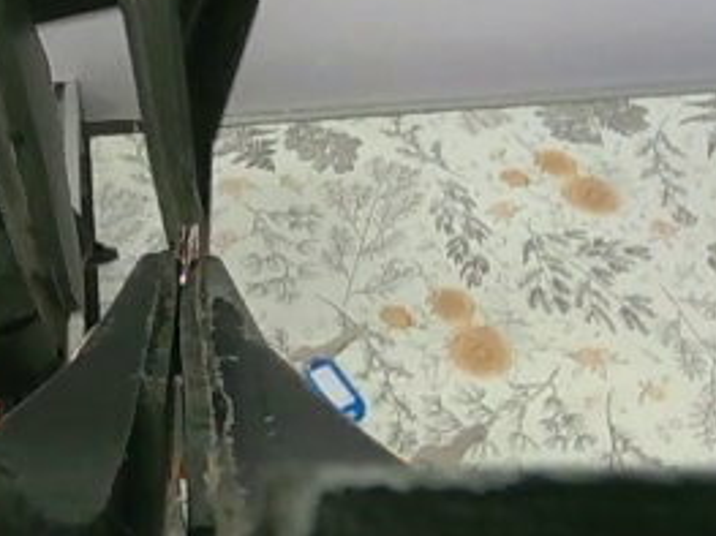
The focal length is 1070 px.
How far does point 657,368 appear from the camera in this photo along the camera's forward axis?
2.258 feet

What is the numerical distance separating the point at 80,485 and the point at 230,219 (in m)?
0.684

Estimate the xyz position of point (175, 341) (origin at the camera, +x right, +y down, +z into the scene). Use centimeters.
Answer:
(-1.9, 0.8, 11.1)

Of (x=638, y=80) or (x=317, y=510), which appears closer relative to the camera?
(x=317, y=510)

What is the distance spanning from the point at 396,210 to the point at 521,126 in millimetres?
149

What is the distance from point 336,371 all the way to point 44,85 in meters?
0.474

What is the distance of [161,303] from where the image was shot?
4.74 inches

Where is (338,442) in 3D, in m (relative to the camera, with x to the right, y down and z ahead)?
(-0.002, 0.013, 0.085)

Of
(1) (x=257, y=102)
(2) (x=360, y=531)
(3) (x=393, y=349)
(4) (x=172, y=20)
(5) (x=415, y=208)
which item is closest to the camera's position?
(2) (x=360, y=531)

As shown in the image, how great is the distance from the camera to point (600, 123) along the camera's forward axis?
86.6 centimetres

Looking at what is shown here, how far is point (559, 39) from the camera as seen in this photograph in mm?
924

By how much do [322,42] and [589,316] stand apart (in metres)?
0.319

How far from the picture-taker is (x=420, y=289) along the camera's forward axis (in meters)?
0.716

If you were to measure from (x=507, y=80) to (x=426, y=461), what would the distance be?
43.0cm

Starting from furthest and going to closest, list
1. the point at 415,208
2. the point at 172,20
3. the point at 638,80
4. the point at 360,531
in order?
the point at 638,80, the point at 415,208, the point at 172,20, the point at 360,531

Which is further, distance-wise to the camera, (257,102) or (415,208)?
(257,102)

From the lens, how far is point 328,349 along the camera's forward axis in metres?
0.674

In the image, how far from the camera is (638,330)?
2.326ft

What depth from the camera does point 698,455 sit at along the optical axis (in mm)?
645

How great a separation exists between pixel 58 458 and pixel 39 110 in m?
0.123

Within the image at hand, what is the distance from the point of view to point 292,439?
8.5 centimetres

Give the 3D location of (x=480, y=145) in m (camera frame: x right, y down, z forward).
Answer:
(0.091, -0.095, 0.833)
